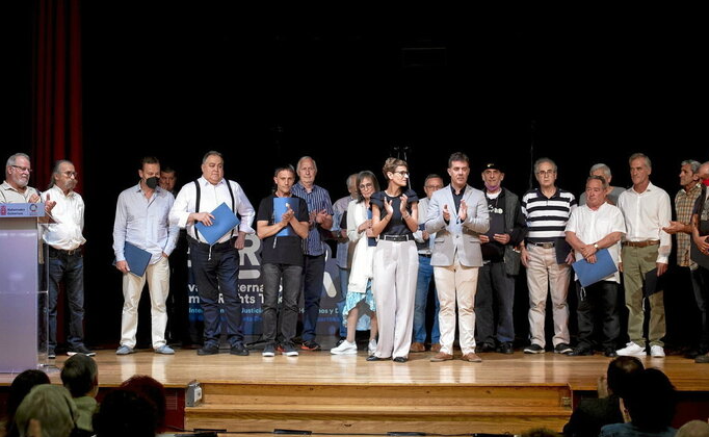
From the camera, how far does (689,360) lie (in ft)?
21.4

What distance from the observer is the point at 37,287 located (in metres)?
5.72

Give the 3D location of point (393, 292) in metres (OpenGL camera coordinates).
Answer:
(0.31, -0.58, -6.44)

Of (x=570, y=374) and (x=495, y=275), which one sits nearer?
(x=570, y=374)

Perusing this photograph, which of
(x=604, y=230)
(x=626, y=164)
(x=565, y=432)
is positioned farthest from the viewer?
(x=626, y=164)

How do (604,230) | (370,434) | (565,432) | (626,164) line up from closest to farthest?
(565,432)
(370,434)
(604,230)
(626,164)

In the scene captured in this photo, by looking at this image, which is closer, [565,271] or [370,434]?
[370,434]

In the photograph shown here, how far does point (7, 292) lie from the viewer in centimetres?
569

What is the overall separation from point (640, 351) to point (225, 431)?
3639mm

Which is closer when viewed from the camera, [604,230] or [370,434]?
[370,434]

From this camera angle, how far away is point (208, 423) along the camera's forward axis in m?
5.21

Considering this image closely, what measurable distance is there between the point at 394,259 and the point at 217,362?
5.22 feet

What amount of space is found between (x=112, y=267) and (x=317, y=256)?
2379mm

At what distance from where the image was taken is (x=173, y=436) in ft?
10.4

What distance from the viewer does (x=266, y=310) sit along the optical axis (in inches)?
269

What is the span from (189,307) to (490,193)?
3.06m

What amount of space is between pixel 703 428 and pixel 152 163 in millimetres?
5571

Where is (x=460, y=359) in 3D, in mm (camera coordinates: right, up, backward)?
(846, -1129, -6578)

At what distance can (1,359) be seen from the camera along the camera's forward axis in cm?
567

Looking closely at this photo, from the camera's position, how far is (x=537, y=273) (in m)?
7.06

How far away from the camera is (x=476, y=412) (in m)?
5.14

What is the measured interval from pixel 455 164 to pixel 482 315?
4.80ft

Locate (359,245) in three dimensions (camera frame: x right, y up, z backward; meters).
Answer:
(0.04, -0.22, -6.92)
